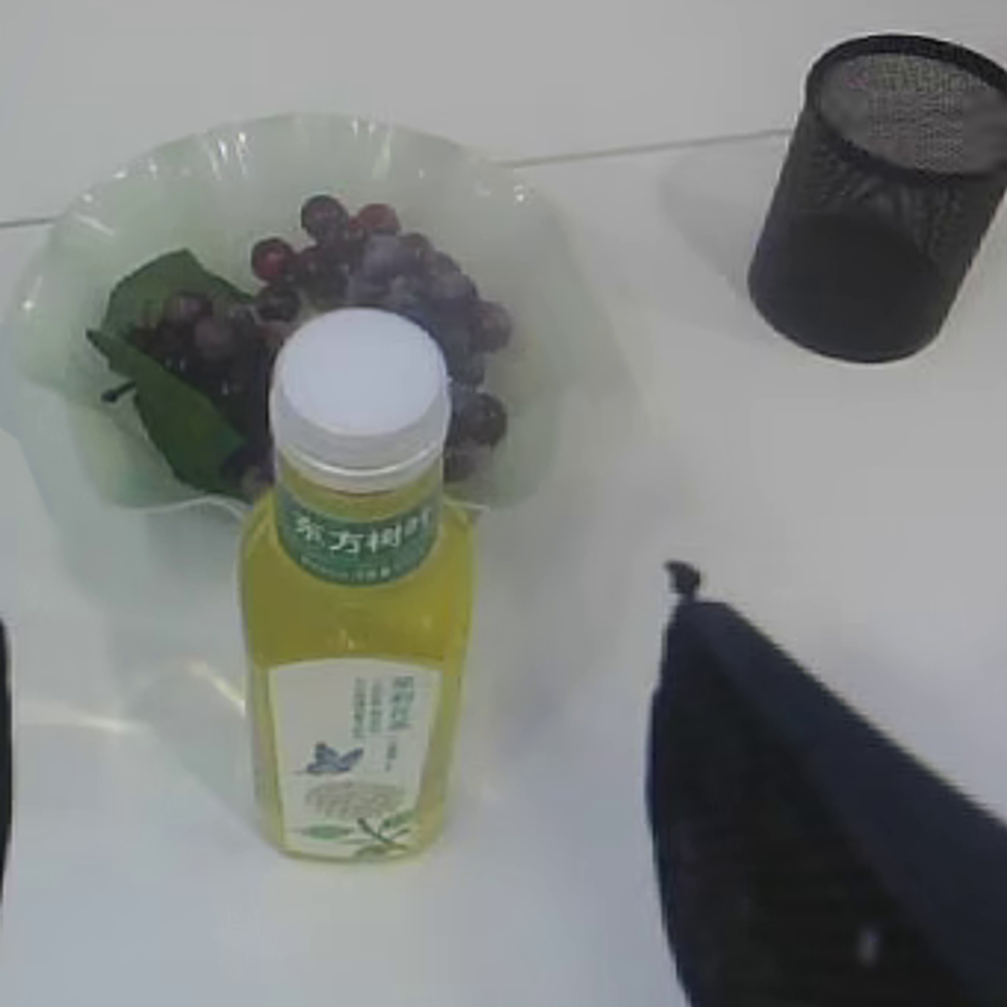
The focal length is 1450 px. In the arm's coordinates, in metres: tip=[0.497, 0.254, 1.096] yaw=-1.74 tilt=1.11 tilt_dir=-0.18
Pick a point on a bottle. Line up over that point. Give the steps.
Bottle: at (358, 586)
Spot straight below the gripper: below the picture
Error right in the picture ≈ 0.014 m
Error up in the picture ≈ 0.131 m
Picture right, in the arm's axes = (cos(yaw), sin(yaw)) = (cos(-1.74), sin(-1.74)) = (-0.168, -0.986)
Picture up, in the arm's axes = (-sin(yaw), cos(yaw)) = (0.986, -0.168)
Move = error right * picture right + error up * picture up = 0.014 * (-0.168, -0.986) + 0.131 * (0.986, -0.168) = (0.127, -0.036) m
New position = tip + move = (0.497, 0.254) + (0.127, -0.036) = (0.624, 0.218) m
Distance to move = sqrt(0.127^2 + (-0.036)^2) = 0.132 m
Already lined up (within 0.02 m)? 0.132 >= 0.02, so no
